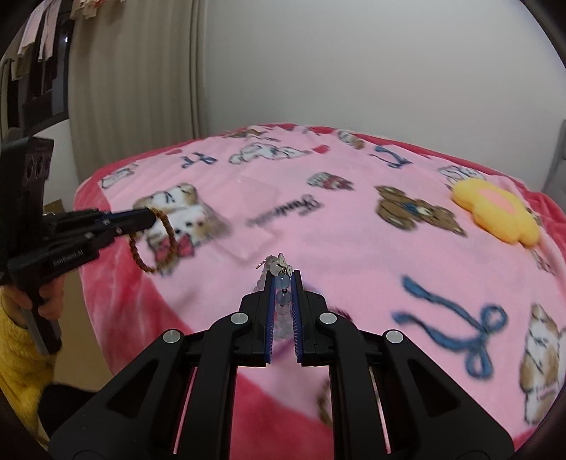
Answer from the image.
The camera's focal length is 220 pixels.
[INFO] camera range to pixel [299, 304]: 9.1cm
[INFO] farther of pixel [239, 116] and pixel [204, 142]: Pixel [239, 116]
[INFO] pixel [132, 269] camera distance: 28.1cm
[INFO] pixel [196, 92] camera range: 178.3cm
[INFO] distance from camera to pixel [401, 65]: 85.9cm
[INFO] camera depth of pixel [247, 117]: 175.7cm
